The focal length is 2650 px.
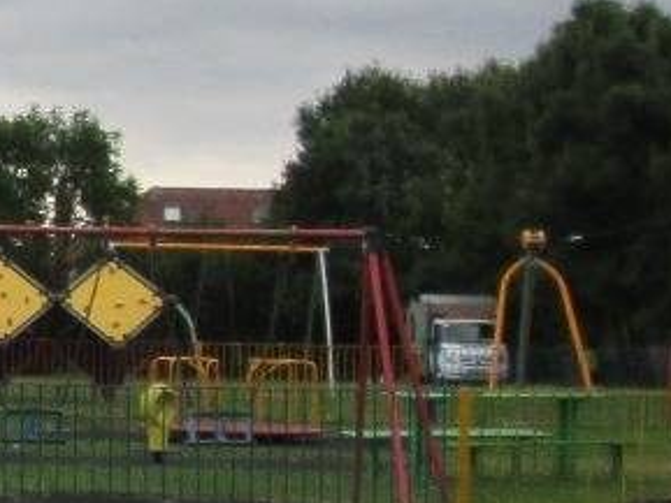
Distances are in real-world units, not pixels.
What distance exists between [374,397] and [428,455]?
356 inches

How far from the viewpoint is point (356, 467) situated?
18.7 metres

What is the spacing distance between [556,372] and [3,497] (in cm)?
3468

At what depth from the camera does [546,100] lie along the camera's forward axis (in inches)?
2769

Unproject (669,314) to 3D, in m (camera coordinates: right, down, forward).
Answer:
(8.47, 1.59, 67.38)

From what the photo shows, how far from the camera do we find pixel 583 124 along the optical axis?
6971 centimetres

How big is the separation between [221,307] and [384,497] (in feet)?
154

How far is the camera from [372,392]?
27.5 metres

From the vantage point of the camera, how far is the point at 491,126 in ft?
243

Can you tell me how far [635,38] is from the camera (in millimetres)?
69879

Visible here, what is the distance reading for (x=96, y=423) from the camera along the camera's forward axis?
21.1m

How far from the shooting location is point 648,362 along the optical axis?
4983 centimetres

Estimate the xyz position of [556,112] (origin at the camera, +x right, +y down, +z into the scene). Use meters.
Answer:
(5.80, -3.66, 69.95)

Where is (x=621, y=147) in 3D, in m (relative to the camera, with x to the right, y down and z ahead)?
(7.46, -2.73, 69.47)

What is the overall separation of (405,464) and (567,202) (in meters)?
51.7

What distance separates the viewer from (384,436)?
974 inches
